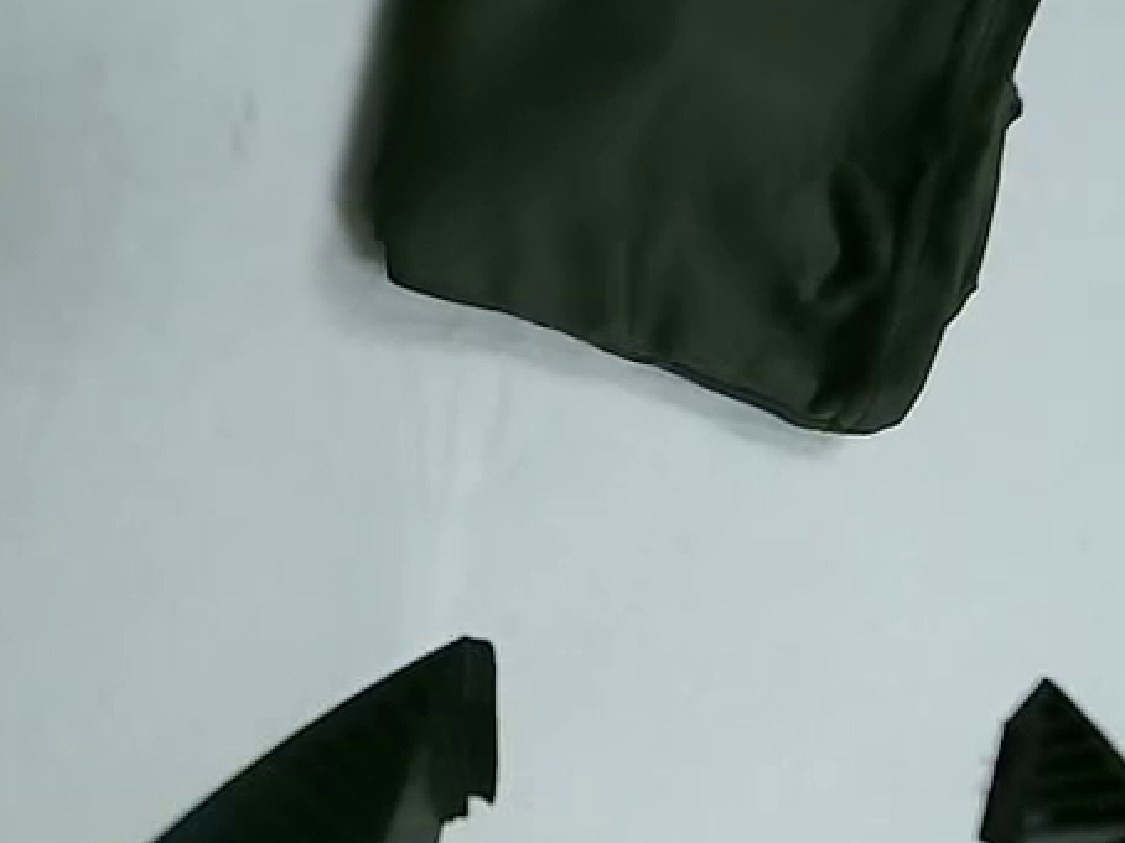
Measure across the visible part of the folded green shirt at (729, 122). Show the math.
Real span ~ 17.0 cm
Edge pixels: (379, 31), (998, 192)
Span in pixels = sqrt((998 - 379)**2 + (192 - 31)**2) = 640 px
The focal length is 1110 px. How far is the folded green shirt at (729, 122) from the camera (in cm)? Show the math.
Distance = focal length * real span / span in pixels = 1110 * 17.0 / 640 = 29.5 cm
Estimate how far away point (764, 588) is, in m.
0.32
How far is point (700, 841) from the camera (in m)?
0.32
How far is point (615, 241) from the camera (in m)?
0.28
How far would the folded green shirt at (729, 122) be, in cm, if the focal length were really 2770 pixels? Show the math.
Distance = focal length * real span / span in pixels = 2770 * 17.0 / 640 = 73.6 cm
